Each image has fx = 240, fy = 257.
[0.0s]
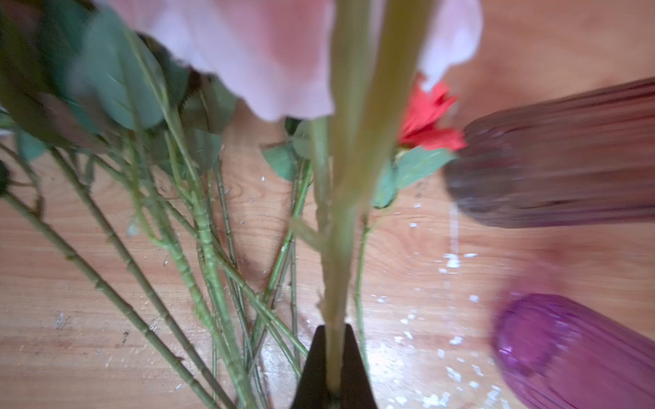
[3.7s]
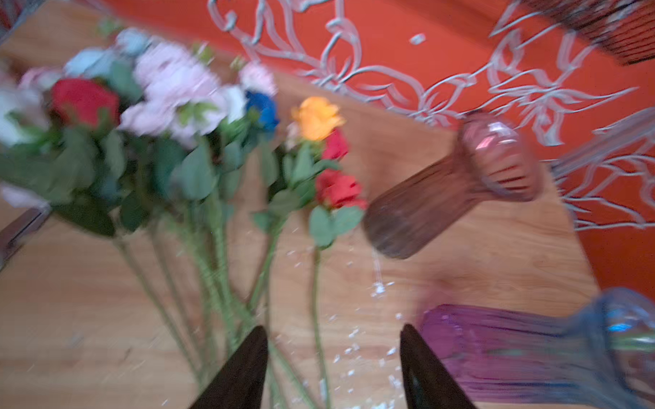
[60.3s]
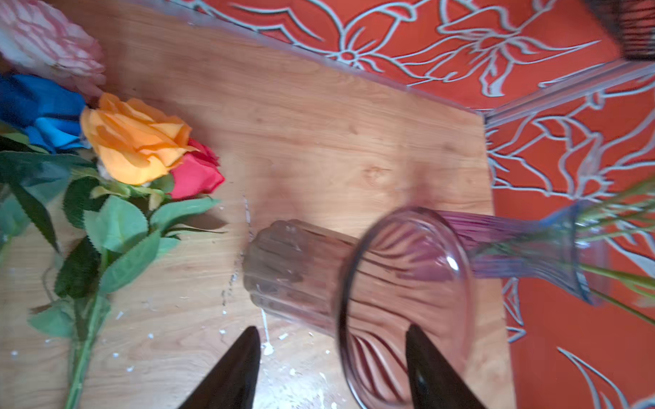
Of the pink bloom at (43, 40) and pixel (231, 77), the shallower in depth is the pink bloom at (43, 40).
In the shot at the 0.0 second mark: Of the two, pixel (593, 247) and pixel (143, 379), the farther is pixel (593, 247).
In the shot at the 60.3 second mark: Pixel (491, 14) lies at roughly 32.8 centimeters from the camera.
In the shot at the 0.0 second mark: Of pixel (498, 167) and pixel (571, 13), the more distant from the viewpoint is pixel (571, 13).
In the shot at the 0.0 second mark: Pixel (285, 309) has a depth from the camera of 22.5 centimeters.
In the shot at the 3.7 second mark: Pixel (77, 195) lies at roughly 23.6 centimeters from the camera.
